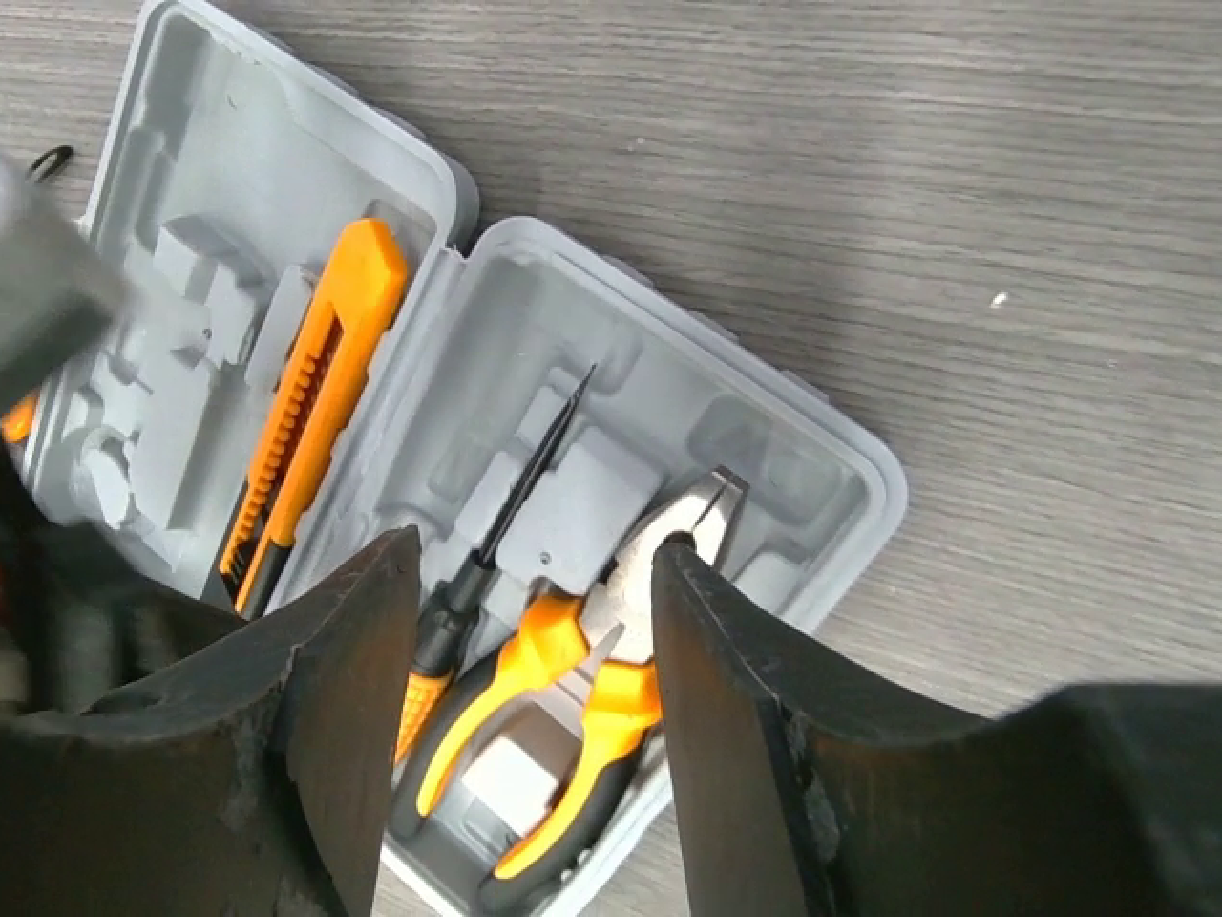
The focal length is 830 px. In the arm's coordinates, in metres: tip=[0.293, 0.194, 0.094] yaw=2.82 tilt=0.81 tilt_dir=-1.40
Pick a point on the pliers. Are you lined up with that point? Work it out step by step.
Pliers: pixel (550, 637)
Going straight down, the gripper lands at: (651, 483)
Error right in the picture ≈ -0.024 m
Error up in the picture ≈ -0.043 m
Picture right, in the arm's axes = (cos(yaw), sin(yaw)) = (cos(2.82), sin(2.82)) = (-0.949, 0.316)
Picture up, in the arm's axes = (-sin(yaw), cos(yaw)) = (-0.316, -0.949)
Move = error right × picture right + error up × picture up = -0.024 × (-0.949, 0.316) + (-0.043) × (-0.316, -0.949) = (0.036, 0.033) m
Target = tip + move = (0.293, 0.194) + (0.036, 0.033) = (0.329, 0.227) m
Distance to move = √(0.036² + 0.033²) = 0.049 m
Lined up (within 0.02 m)? 0.049 ≥ 0.02, so no
